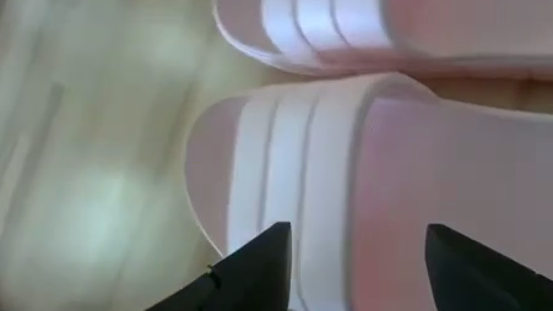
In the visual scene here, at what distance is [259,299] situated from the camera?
7.3cm

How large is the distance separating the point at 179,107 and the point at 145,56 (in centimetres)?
5.2

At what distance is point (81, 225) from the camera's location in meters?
0.30

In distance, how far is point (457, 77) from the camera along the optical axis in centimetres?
17.5

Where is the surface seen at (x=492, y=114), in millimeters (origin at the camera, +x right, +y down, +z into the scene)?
(94, -18, 164)

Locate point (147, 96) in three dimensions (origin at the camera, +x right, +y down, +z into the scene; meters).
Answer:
(-0.087, -0.040, 0.285)

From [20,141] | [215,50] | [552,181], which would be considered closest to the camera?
[552,181]

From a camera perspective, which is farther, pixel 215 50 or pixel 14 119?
pixel 14 119

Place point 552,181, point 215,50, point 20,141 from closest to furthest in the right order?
point 552,181
point 215,50
point 20,141

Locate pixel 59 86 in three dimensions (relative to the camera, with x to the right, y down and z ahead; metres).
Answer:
(-0.171, -0.055, 0.338)

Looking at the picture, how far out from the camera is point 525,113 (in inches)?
6.18

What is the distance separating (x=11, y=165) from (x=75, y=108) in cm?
8.8

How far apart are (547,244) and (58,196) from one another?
32.5 cm

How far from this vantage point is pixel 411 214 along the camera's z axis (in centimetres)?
17.4

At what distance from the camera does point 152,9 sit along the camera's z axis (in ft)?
0.96

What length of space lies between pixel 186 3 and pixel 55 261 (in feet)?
0.70

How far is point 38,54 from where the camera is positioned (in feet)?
1.17

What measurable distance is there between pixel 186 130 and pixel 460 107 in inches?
6.55

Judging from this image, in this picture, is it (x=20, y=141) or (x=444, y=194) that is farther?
(x=20, y=141)

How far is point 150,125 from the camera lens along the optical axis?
0.918 ft

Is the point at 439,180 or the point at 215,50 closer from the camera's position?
the point at 439,180

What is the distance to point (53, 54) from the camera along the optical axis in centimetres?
34.8

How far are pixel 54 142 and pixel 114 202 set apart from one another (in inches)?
3.42
